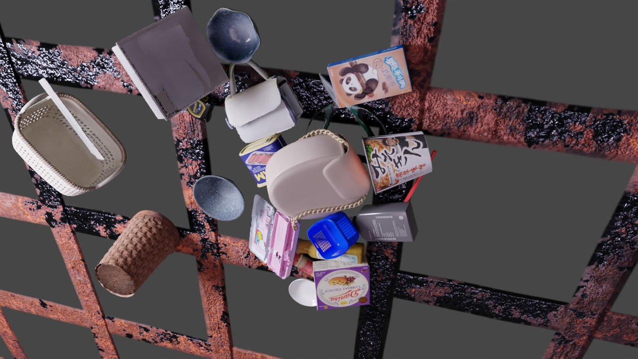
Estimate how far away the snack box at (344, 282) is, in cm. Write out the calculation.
Endpoints: (314, 282), (370, 282)
True size ≈ 14.7 cm
Size in pixels = 370 - 314 = 56 px
Focal length ≈ 460 px
Depth = focal length * true size / size in pixels = 460 * 14.7 / 56 = 120.8 cm
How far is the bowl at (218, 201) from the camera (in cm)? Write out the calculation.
Endpoints: (194, 198), (243, 198)
True size ≈ 12.5 cm
Size in pixels = 243 - 194 = 49 px
Depth = focal length * true size / size in pixels = 460 * 12.5 / 49 = 117.3 cm
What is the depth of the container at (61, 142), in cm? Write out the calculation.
Endpoints: (26, 103), (107, 183)
True size ≈ 27.9 cm
Size in pixels = sqrt((107 - 26)^2 + (183 - 103)^2) = 114 px
Depth = focal length * true size / size in pixels = 460 * 27.9 / 114 = 112.6 cm
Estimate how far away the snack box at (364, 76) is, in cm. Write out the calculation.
Endpoints: (332, 87), (407, 68)
True size ≈ 15.2 cm
Size in pixels = sqrt((407 - 332)^2 + (87 - 68)^2) = 77 px
Depth = focal length * true size / size in pixels = 460 * 15.2 / 77 = 90.8 cm
